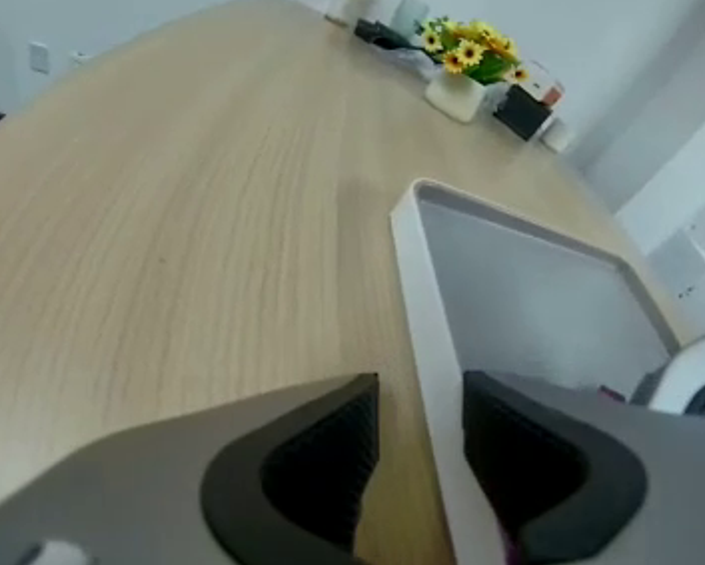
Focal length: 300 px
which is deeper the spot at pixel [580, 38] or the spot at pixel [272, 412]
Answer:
the spot at pixel [580, 38]
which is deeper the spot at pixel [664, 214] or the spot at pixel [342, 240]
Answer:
the spot at pixel [664, 214]
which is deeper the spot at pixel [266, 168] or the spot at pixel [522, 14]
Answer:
the spot at pixel [522, 14]
